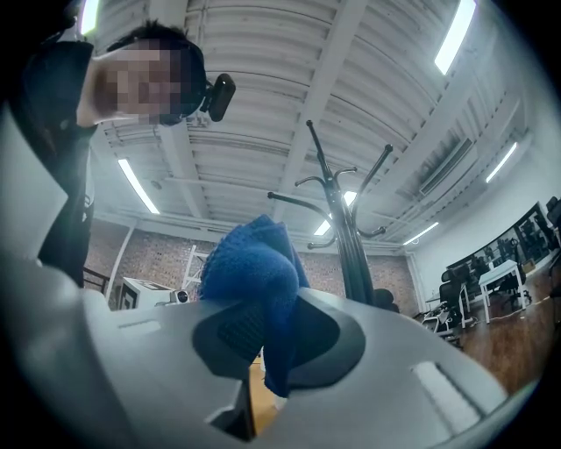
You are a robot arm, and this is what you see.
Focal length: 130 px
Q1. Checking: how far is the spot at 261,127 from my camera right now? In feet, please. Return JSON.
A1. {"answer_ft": 4.8}

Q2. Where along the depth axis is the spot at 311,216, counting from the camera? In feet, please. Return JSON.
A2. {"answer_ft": 9.5}

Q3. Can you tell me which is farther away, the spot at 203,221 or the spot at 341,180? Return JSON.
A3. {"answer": "spot at 203,221"}

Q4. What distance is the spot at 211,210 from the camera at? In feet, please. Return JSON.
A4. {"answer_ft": 9.2}

